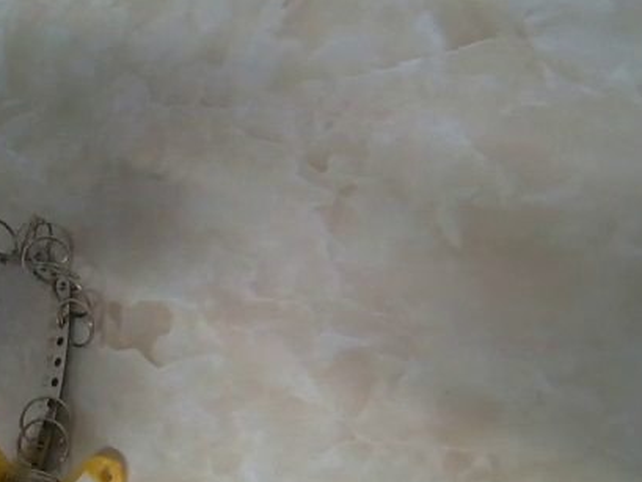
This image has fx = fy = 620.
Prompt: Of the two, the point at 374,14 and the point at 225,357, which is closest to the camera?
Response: The point at 225,357

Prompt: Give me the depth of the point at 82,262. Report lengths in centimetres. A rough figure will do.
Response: 30 centimeters

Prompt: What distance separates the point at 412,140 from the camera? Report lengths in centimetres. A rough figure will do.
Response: 26 centimeters

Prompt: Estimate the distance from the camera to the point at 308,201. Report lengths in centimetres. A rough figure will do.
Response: 27 centimeters

